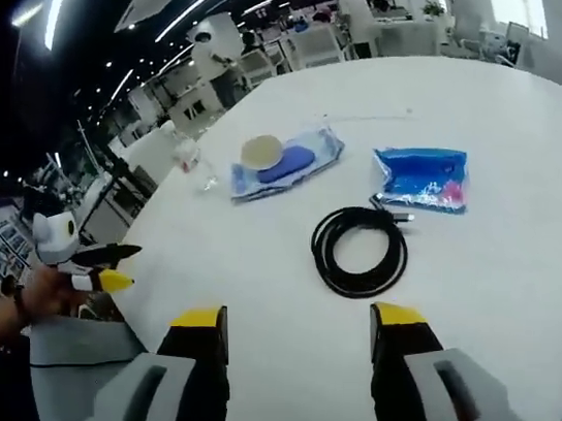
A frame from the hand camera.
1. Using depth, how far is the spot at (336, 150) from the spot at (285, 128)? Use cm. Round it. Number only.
22
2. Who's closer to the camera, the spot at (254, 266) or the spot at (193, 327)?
spot at (193, 327)
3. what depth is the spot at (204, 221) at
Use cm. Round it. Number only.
41
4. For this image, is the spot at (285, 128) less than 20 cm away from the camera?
No
